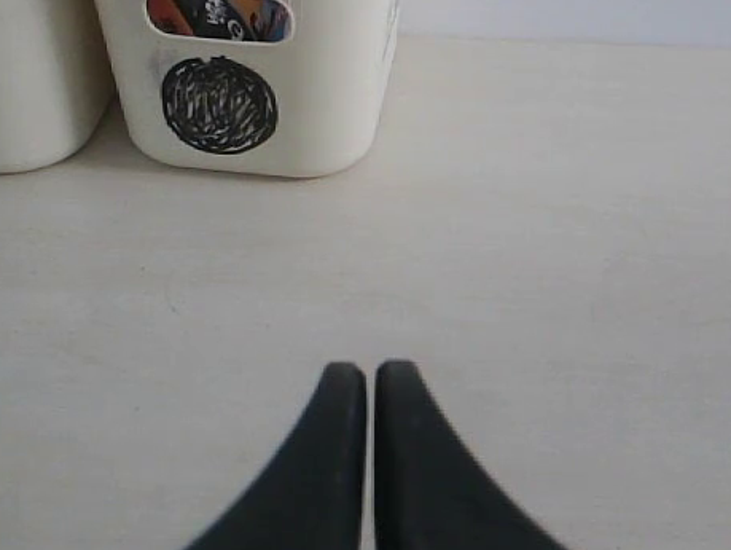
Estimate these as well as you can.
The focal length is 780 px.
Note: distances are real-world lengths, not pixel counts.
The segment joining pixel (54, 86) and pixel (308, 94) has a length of 157 mm.
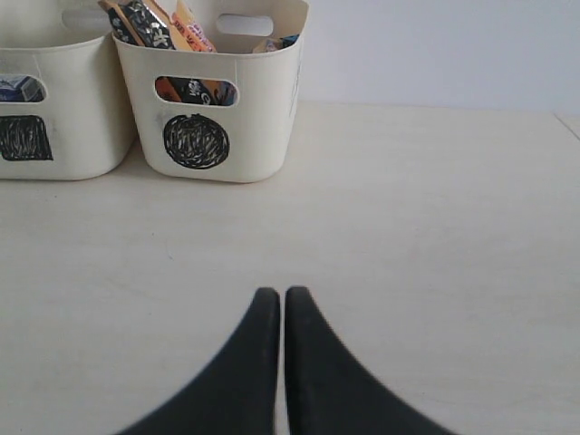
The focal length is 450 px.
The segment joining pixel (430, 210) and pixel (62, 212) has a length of 365 mm.
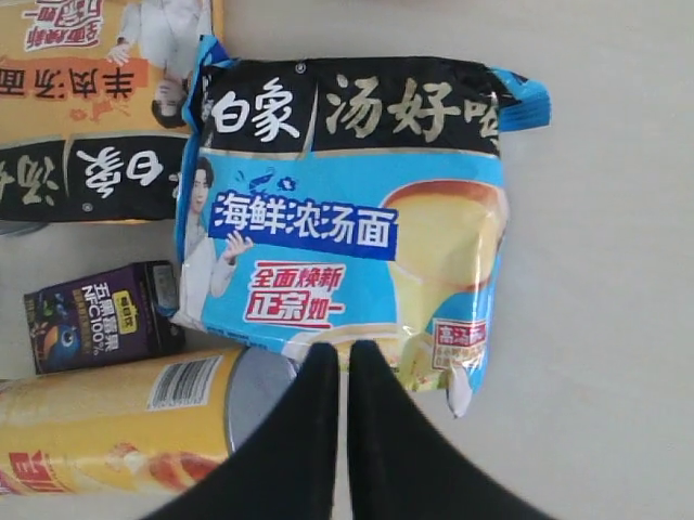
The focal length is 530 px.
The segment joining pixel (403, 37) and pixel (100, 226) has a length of 221 mm.
